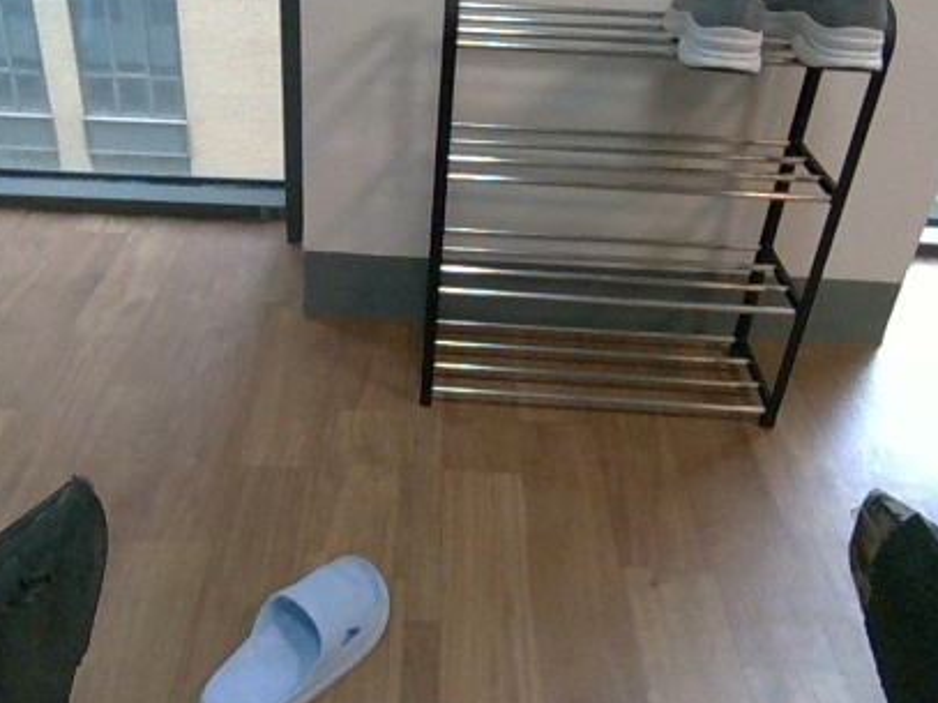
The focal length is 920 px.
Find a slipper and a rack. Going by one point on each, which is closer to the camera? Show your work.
Slipper: pixel (321, 628), depth: about 82.3 cm
Rack: pixel (561, 365), depth: about 129.9 cm
Comparison: 82.3 < 129.9
Closer to the camera: slipper
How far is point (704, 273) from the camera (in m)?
1.317
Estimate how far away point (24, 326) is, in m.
1.388
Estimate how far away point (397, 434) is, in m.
1.162
